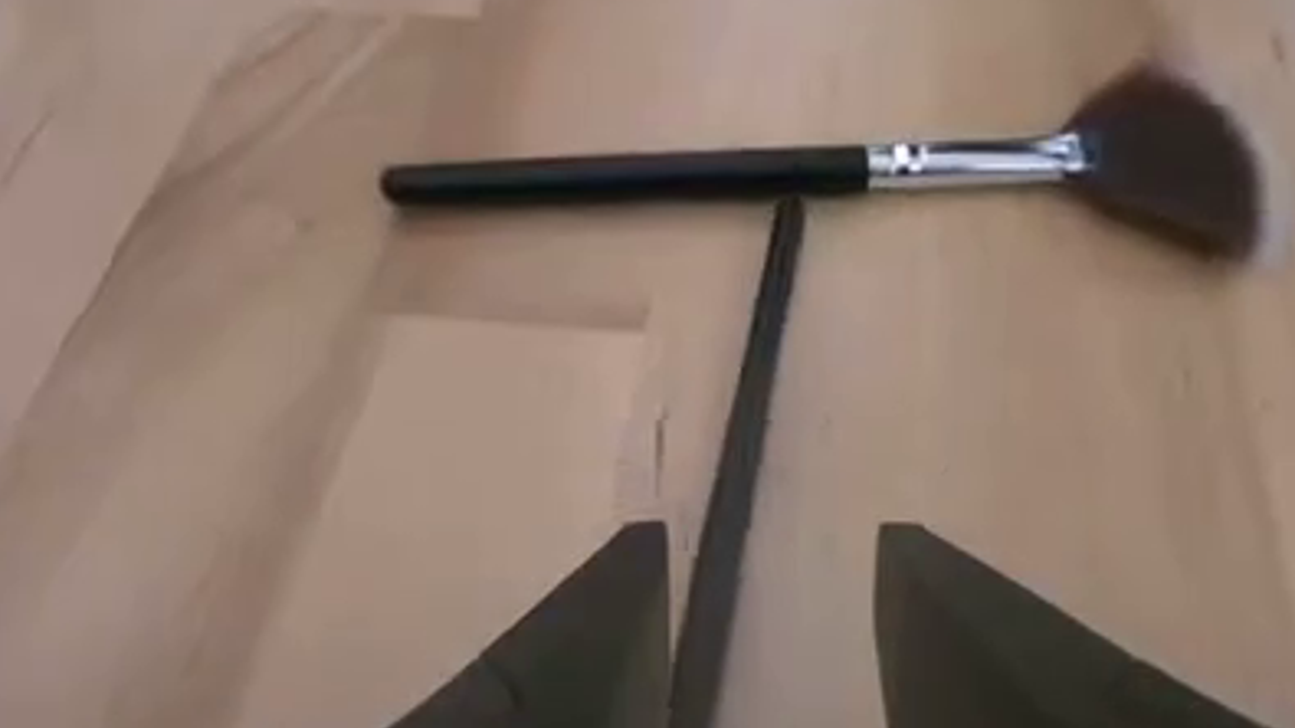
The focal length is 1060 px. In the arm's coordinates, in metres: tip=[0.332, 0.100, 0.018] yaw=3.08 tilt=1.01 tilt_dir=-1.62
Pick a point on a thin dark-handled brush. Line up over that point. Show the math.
Thin dark-handled brush: pixel (722, 509)
Where the gripper would land: (768, 682)
Gap right in the picture ≈ -0.005 m
Gap up in the picture ≈ 0.024 m
Picture right, in the arm's axes = (cos(yaw), sin(yaw)) = (cos(3.08), sin(3.08)) = (-0.998, 0.062)
Picture up, in the arm's axes = (-sin(yaw), cos(yaw)) = (-0.062, -0.998)
Move = gap right * picture right + gap up * picture up = -0.005 * (-0.998, 0.062) + 0.024 * (-0.062, -0.998) = (0.004, -0.024) m
Target = tip + move = (0.332, 0.100) + (0.004, -0.024) = (0.336, 0.076) m
Distance to move = sqrt(0.004^2 + (-0.024)^2) = 0.024 m
Already lined up (within 0.02 m)? 0.024 >= 0.02, so no
